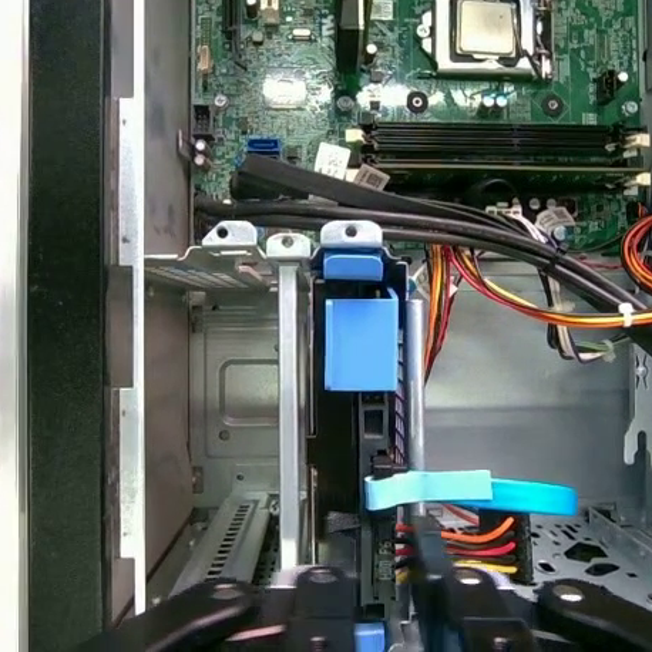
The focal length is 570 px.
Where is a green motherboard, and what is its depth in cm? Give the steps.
Pixel: (272, 81)
Edge pixels: (194, 83), (639, 83)
Apparent size = 639 − 194 = 445 px
Physical size ≈ 24.5 cm
Distance = focal length × physical size ÷ apparent size = 570 × 24.5 ÷ 445 = 31.4 cm
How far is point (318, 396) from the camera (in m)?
0.163
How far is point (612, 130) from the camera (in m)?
0.300
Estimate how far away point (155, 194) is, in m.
0.234
